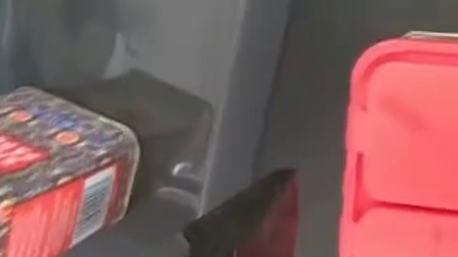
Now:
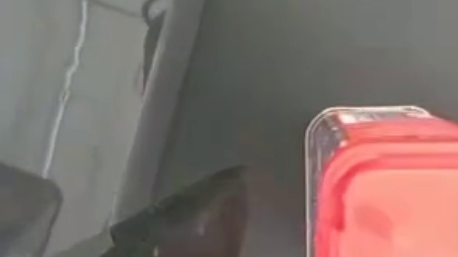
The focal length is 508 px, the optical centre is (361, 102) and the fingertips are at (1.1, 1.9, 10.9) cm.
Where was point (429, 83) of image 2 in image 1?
out of view
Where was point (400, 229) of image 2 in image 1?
[417, 117]
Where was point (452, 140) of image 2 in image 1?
out of view
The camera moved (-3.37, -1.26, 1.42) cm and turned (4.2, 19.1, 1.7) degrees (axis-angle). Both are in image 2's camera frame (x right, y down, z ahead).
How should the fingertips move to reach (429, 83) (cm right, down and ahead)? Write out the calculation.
Same point in image 1: out of view, so can't triangulate
Estimated depth ≈ 18.2 cm
Right of the camera = (x - centre x) * depth / focal length = (429 - 361) * 18.2 / 508 = 2.4 cm
Down from the camera = (y - centre y) * depth / focal length = (83 - 102) * 18.2 / 508 = -0.7 cm
From the fingertips = (right, down, depth) - fingertips = (2.4, -0.7, 18.2) - (1.1, 1.9, 10.9) = (1.3, -2.6, 7.3) cm
Would closing now pinch that exact spot? no
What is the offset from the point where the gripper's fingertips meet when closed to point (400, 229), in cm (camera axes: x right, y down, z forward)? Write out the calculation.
Same point in image 1: (417, 117)
Lens distortion: small
Without the rotation = (417, 117) rotated by (-4.2, -19.1, -1.7) degrees = (246, 156)
Disparity in x = 246 - 400 = -154 px
Pixels from centre = 246 - 361 = -115 px
Depth = (focal length * move right - pixels from centre * move ahead) / disparity = (508 * (-3.37) - (-115) * 1.42) / (-154) = (-1711.96 - (-163.3)) / (-154) = -1548.66 / (-154) = 10.1 cm
Right of the camera = (x - centre x) * depth / focal length = (400 - 361) * 10.1 / 508 = 0.8 cm
Down from the camera = (y - centre y) * depth / focal length = (229 - 102) * 10.1 / 508 = 2.5 cm
From the fingertips = (right, down, depth) - fingertips = (0.8, 2.5, 10.1) - (1.1, 1.9, 10.9) = (-0.3, 0.6, -0.8) cm
Would closing now pinch that exact spot? yes
